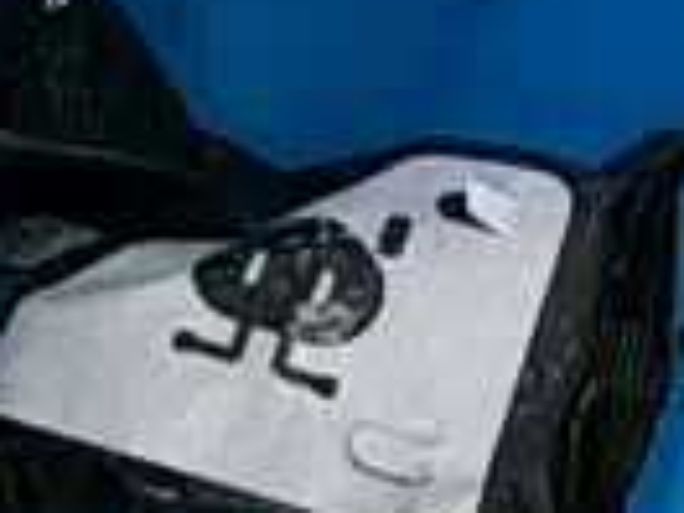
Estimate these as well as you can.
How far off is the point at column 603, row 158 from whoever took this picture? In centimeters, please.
approx. 19 centimeters
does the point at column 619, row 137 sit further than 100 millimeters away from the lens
yes
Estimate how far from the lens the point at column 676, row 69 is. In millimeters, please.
approx. 176 millimeters
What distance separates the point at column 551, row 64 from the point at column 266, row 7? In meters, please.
approx. 0.05 meters
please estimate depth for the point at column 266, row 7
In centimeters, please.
approx. 21 centimeters
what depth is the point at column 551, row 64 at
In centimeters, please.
approx. 20 centimeters
